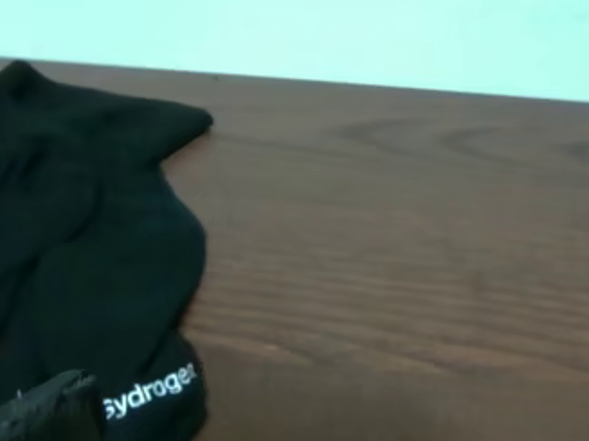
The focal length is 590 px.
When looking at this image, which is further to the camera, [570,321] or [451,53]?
[451,53]

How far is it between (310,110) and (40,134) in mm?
223

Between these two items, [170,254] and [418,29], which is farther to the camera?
[418,29]

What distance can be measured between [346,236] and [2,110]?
0.30 metres

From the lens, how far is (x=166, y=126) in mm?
501

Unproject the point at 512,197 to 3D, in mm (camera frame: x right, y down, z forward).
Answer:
(170, -18, 437)

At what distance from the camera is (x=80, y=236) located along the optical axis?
390 millimetres

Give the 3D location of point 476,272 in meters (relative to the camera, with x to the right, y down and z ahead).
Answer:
(0.119, 0.034, 0.372)

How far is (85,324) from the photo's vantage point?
12.45 inches

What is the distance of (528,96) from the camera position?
1.868ft

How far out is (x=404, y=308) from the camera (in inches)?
13.73

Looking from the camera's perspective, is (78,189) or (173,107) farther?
(173,107)

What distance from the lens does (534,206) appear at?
42.6 centimetres

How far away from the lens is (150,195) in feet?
1.42

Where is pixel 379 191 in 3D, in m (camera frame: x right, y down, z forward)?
(0.066, -0.022, 0.444)

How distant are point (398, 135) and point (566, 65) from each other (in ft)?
0.64

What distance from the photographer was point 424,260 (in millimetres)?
383

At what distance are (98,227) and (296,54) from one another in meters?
0.28

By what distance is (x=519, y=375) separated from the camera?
30.8cm

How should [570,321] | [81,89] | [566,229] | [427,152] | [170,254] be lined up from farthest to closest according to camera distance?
[81,89]
[427,152]
[566,229]
[170,254]
[570,321]

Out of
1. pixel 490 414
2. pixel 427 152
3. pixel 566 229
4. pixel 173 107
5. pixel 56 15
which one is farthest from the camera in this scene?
pixel 56 15

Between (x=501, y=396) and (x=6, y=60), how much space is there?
58.5 centimetres

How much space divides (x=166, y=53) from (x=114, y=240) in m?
0.29
